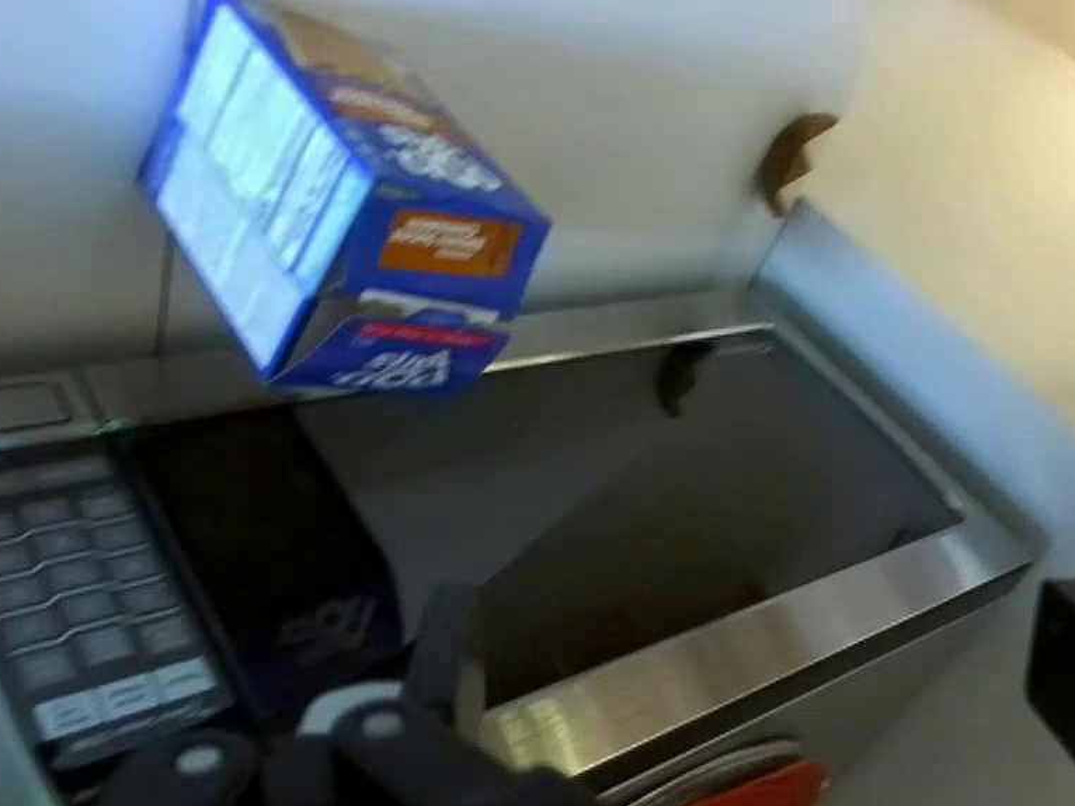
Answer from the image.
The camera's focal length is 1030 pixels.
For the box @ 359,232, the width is seventeen centimetres.
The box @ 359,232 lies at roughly thirty-five centimetres from the camera.
